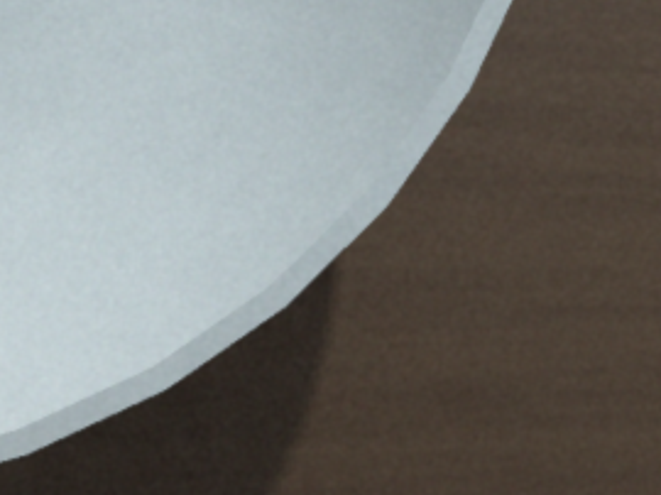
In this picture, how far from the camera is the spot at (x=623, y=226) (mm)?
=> That's 137 mm.
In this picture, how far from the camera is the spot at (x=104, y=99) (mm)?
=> That's 118 mm.
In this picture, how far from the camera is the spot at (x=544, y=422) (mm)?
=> That's 134 mm.
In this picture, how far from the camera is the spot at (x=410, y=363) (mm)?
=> That's 130 mm.
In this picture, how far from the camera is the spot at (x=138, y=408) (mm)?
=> That's 124 mm.
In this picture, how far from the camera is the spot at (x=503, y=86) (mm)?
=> That's 134 mm.
